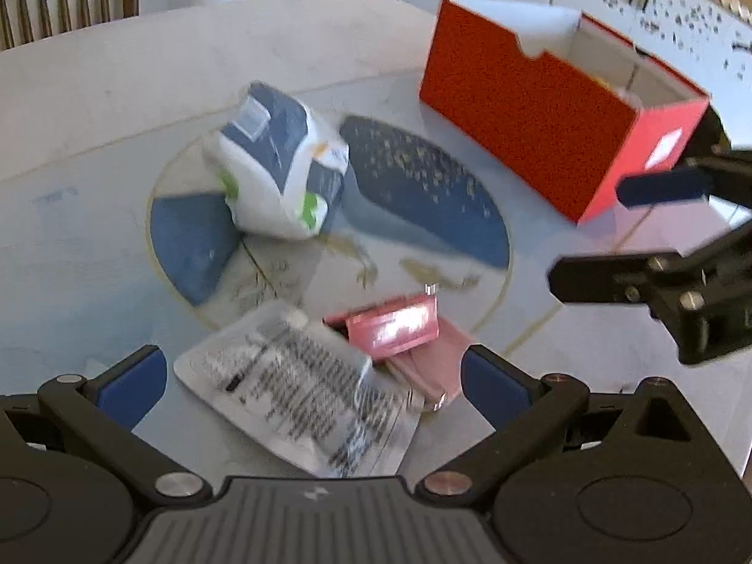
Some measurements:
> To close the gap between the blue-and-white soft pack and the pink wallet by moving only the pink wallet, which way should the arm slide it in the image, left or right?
left
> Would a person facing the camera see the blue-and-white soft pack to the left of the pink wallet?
no
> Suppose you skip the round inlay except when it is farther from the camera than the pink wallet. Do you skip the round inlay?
no
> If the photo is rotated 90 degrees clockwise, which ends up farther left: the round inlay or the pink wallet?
the pink wallet
